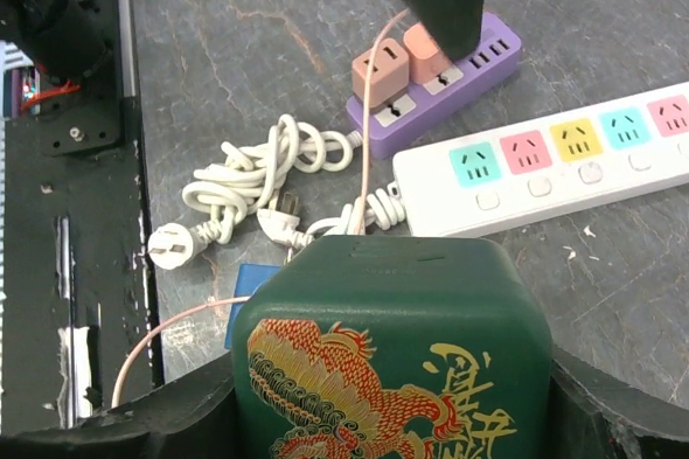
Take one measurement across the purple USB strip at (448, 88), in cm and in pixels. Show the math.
Actual size ≈ 16.1 cm
Edge pixels: (373, 156), (512, 31)
Apparent size = √((512 − 373)² + (156 − 31)²) = 187 px
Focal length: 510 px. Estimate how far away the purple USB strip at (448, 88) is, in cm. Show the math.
Distance = focal length × actual size / apparent size = 510 × 16.1 / 187 = 43.9 cm
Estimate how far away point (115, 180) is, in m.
0.432
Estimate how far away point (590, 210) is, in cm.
41.5
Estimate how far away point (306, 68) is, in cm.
46.3
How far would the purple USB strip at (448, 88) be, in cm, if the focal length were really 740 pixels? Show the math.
Distance = focal length × actual size / apparent size = 740 × 16.1 / 187 = 63.7 cm
